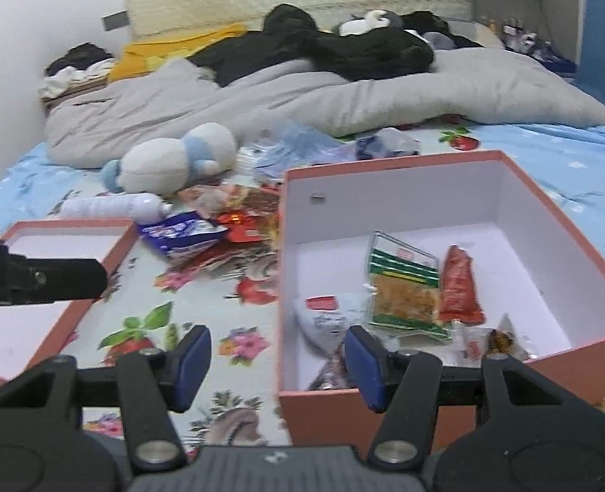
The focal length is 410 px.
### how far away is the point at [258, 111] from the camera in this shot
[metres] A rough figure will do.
0.82 metres

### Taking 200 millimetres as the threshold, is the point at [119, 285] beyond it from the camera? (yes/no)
Yes

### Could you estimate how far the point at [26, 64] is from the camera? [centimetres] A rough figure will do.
157 centimetres

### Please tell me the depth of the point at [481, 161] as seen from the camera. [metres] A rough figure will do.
0.52 metres

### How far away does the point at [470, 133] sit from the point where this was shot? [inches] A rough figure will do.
32 inches

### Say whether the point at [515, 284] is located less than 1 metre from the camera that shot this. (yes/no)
Yes

